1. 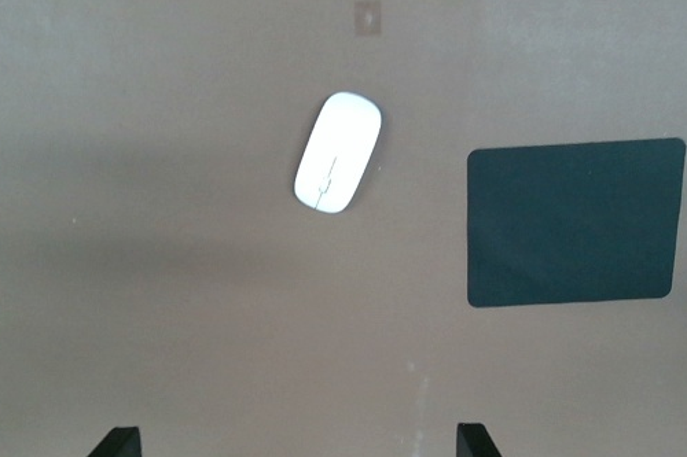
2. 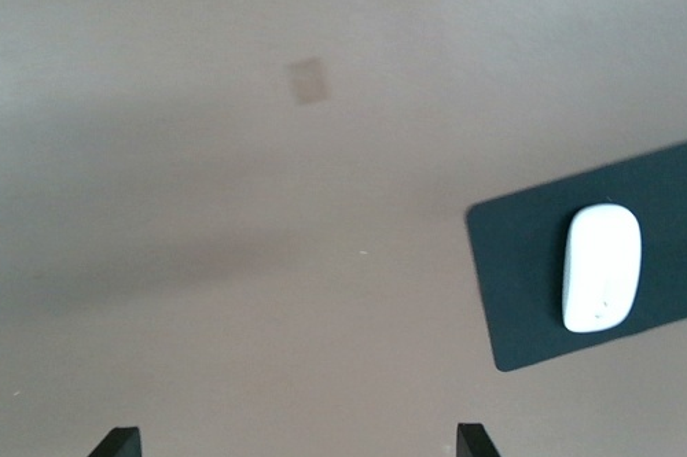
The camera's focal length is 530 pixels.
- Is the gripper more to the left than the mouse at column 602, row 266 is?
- yes
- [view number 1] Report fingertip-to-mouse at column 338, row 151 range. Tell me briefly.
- Around 36.3 cm to the mouse at column 338, row 151.
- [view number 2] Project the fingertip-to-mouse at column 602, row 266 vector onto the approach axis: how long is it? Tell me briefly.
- Looks like 26.3 cm.
